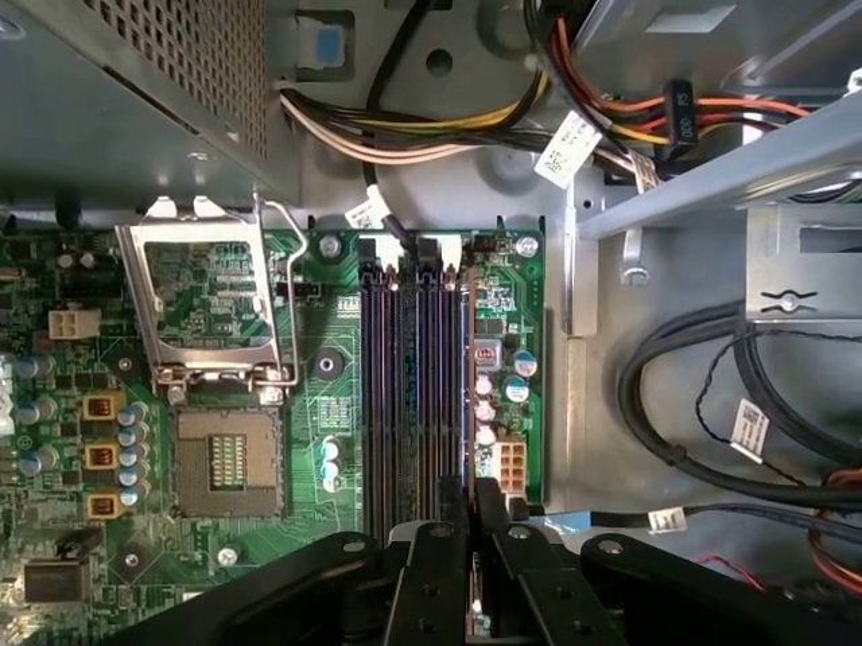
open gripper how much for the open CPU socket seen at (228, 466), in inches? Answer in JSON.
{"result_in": 1.5}
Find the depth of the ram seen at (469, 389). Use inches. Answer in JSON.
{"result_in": 7.4}
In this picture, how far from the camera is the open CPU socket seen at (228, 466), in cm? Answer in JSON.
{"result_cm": 19.8}
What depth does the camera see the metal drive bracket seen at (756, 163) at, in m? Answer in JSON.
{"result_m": 0.091}
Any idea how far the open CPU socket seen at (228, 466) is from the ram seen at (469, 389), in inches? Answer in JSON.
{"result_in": 3.7}
